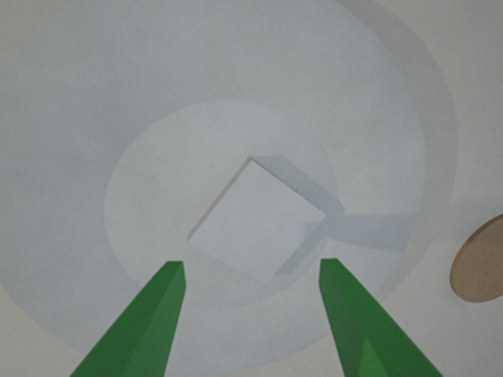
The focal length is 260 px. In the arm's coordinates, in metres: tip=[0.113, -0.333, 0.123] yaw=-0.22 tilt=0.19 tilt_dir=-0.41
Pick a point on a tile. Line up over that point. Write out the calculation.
Tile: pixel (255, 222)
Spot straight below the gripper: (239, 230)
Error right in the picture ~ 0.010 m
Error up in the picture ~ 0.004 m
Picture right, in the arm's axes = (cos(yaw), sin(yaw)) = (cos(-0.22), sin(-0.22)) = (0.976, -0.218)
Picture up, in the arm's axes = (-sin(yaw), cos(yaw)) = (0.218, 0.976)
Move = error right * picture right + error up * picture up = 0.010 * (0.976, -0.218) + 0.004 * (0.218, 0.976) = (0.011, 0.002) m
New position = tip + move = (0.113, -0.333) + (0.011, 0.002) = (0.124, -0.331) m
Distance to move = sqrt(0.011**2 + 0.002**2) = 0.011 m
Lined up before the move (within 0.02 m)? 0.011 < 0.02, so yes
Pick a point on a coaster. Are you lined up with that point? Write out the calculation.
Coaster: pixel (480, 264)
Spot straight below the gripper: (239, 230)
Error right in the picture ~ 0.211 m
Error up in the picture ~ -0.068 m
Picture right, in the arm's axes = (cos(yaw), sin(yaw)) = (cos(-0.22), sin(-0.22)) = (0.976, -0.218)
Picture up, in the arm's axes = (-sin(yaw), cos(yaw)) = (0.218, 0.976)
Move = error right * picture right + error up * picture up = 0.211 * (0.976, -0.218) + (-0.068) * (0.218, 0.976) = (0.191, -0.112) m
New position = tip + move = (0.113, -0.333) + (0.191, -0.112) = (0.304, -0.445) m
Distance to move = sqrt(0.191**2 + (-0.112)**2) = 0.221 m
Lined up (within 0.02 m)? 0.221 >= 0.02, so no
